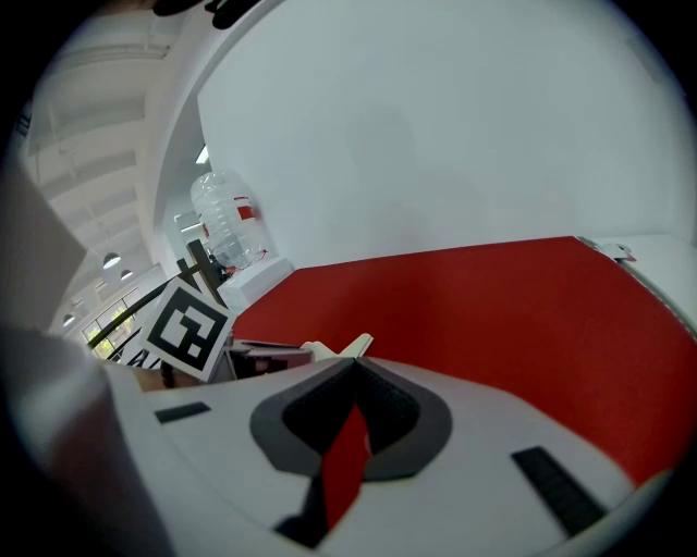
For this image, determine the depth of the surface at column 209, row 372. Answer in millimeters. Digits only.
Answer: 96
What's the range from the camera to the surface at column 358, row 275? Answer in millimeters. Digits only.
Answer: 528
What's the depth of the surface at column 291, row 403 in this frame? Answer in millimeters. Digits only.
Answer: 53
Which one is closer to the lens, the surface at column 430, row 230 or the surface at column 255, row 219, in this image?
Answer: surface at column 430, row 230
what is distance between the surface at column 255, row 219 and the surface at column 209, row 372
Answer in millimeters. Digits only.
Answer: 781
